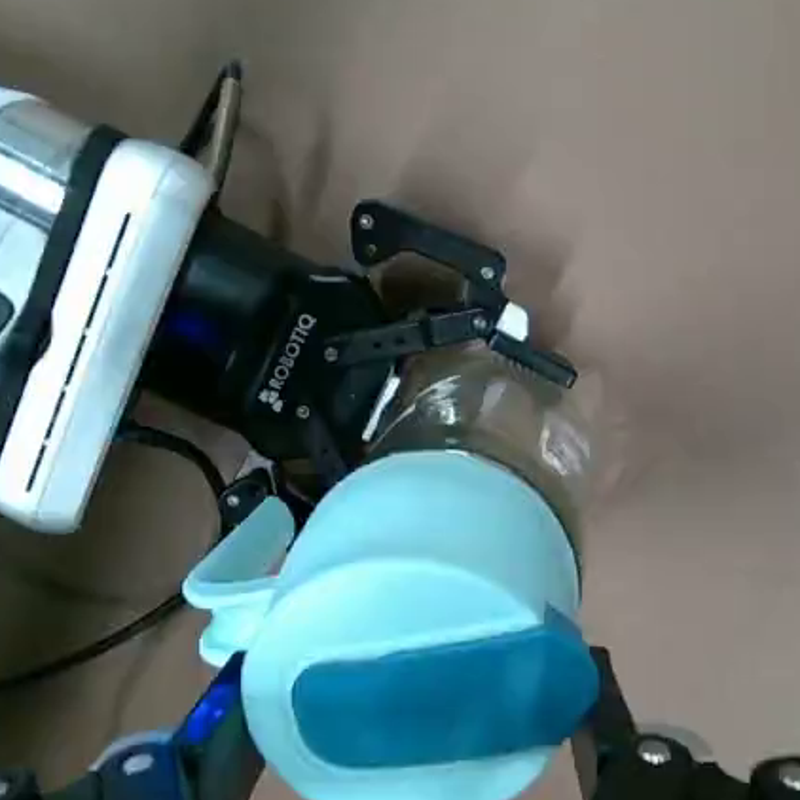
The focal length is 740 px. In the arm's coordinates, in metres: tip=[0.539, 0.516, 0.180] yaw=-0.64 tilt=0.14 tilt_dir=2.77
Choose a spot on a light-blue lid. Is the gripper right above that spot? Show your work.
Light-blue lid: pixel (416, 658)
Where the gripper would land: (422, 671)
Offset right in the picture: about 0.005 m
Offset up in the picture: about 0.020 m
Picture right, in the arm's axes = (cos(yaw), sin(yaw)) = (cos(-0.64), sin(-0.64)) = (0.802, -0.597)
Picture up, in the arm's axes = (-sin(yaw), cos(yaw)) = (0.597, 0.802)
Move = offset right * picture right + offset up * picture up = 0.005 * (0.802, -0.597) + 0.020 * (0.597, 0.802) = (0.016, 0.013) m
Target = tip + move = (0.539, 0.516) + (0.016, 0.013) = (0.555, 0.529) m
Distance to move = sqrt(0.016^2 + 0.013^2) = 0.021 m
Lined up (within 0.02 m)? 0.021 >= 0.02, so no
